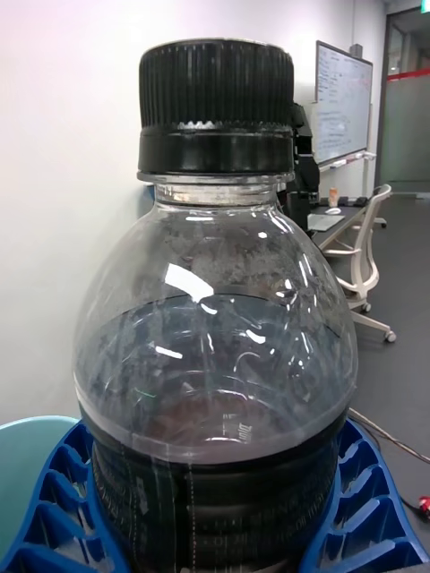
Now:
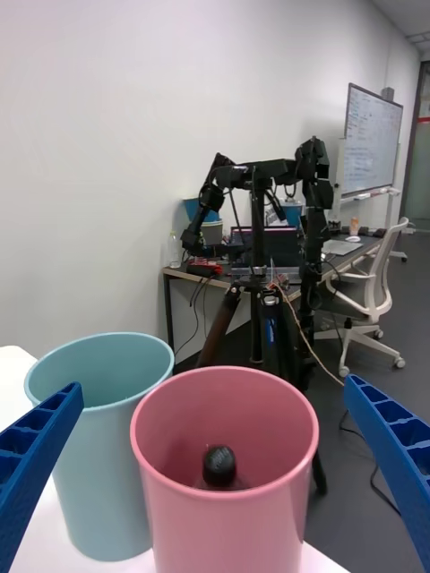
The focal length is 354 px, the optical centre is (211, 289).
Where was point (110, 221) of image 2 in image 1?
[65, 217]
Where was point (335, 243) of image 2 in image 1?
[315, 217]
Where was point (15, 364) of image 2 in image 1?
out of view
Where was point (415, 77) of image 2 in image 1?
[382, 31]
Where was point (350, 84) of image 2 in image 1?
[318, 42]
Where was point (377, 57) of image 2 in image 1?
[343, 11]
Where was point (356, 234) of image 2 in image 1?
[336, 205]
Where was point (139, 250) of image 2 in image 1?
[102, 246]
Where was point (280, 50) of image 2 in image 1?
[240, 7]
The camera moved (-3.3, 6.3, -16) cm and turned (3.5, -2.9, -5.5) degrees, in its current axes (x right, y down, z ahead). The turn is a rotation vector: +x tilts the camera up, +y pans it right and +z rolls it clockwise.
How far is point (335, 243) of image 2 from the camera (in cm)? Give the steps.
Same point in image 1: (315, 217)
Lens distortion: small
Without the rotation = (315, 217) rotated by (-3.5, 2.9, 5.5) degrees = (339, 249)
Parallax in y = 249 − 243 = 6 px, too small to triangulate
Estimated depth ≈ 240.4 cm
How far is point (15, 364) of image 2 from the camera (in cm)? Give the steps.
Same point in image 1: out of view, so can't triangulate
Estimated depth ≈ 83.2 cm
